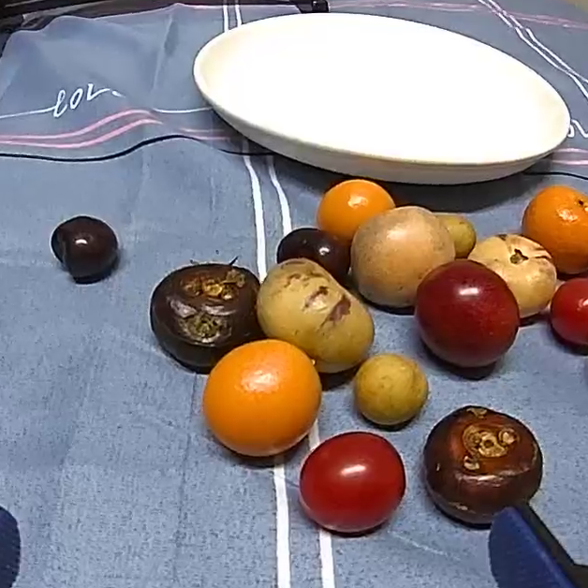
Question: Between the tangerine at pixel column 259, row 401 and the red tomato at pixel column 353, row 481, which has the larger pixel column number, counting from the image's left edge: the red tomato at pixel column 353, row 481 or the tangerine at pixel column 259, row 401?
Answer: the red tomato

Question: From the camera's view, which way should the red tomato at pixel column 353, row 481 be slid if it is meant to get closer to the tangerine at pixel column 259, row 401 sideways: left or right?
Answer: left

